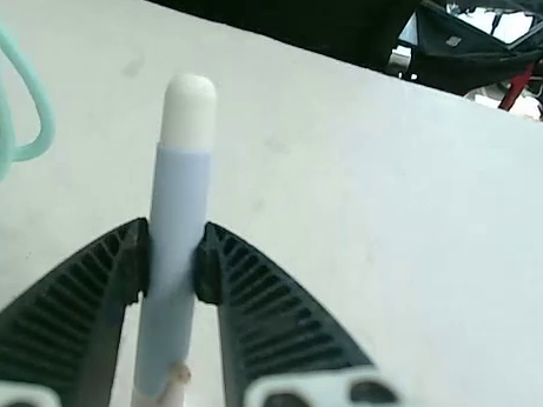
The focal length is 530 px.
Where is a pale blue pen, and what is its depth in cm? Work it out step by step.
Pixel: (174, 182)
Opposite edges: (149, 251), (194, 255)
Size in the image = √((194 − 149)² + (255 − 251)²) = 45 px
True size ≈ 1.1 cm
Depth = focal length × true size ÷ size in the image = 530 × 1.1 ÷ 45 = 13.0 cm
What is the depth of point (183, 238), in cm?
12.7
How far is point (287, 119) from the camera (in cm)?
38.8
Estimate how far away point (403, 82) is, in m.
0.458
